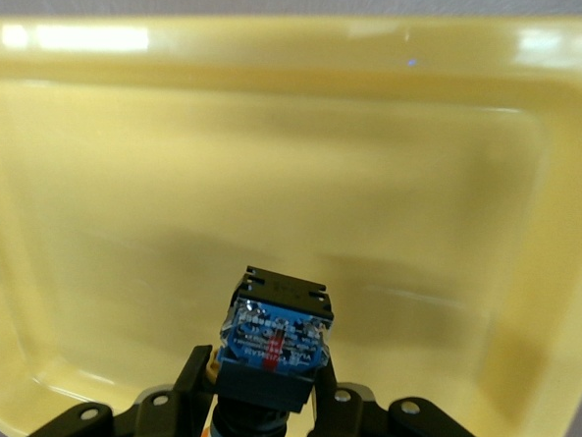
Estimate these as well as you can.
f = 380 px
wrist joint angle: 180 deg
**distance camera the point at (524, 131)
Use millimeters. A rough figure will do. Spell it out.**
one hundred twenty-nine millimetres

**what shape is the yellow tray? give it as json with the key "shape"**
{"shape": "rectangular with rounded corners"}

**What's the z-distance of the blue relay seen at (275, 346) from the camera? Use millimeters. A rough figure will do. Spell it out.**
one hundred twenty-one millimetres

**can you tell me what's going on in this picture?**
a black gripper is holding a small blue and black electronic part over an otherwise empty yellow tray.

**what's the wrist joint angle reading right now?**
180 degrees

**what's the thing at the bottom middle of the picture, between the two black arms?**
a small blue and black electronic part in a clear case

